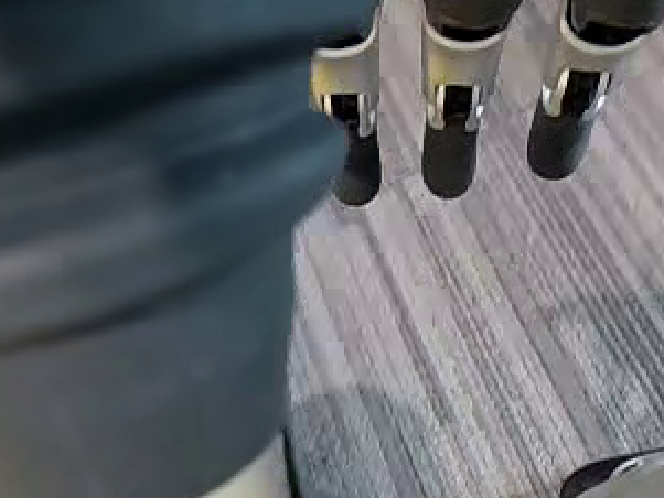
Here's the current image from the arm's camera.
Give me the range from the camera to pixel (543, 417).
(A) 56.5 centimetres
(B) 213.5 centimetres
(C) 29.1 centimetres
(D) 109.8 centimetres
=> (A) 56.5 centimetres
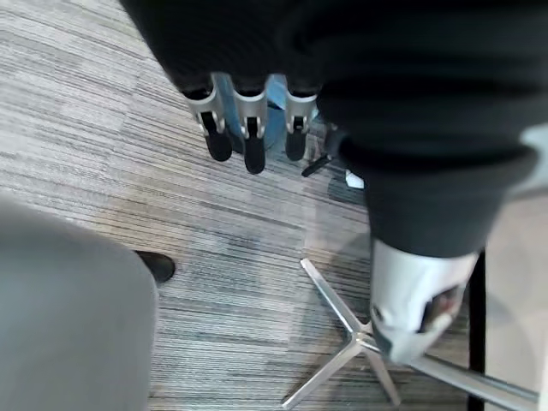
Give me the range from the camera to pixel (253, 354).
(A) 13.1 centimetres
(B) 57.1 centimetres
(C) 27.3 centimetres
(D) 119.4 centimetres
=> (B) 57.1 centimetres
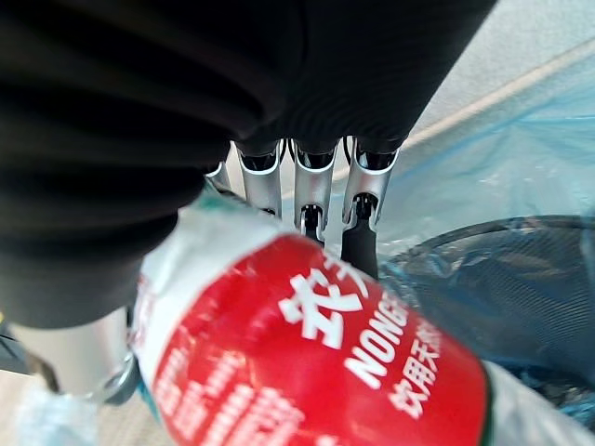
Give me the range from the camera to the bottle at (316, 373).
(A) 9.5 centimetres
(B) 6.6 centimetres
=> (B) 6.6 centimetres
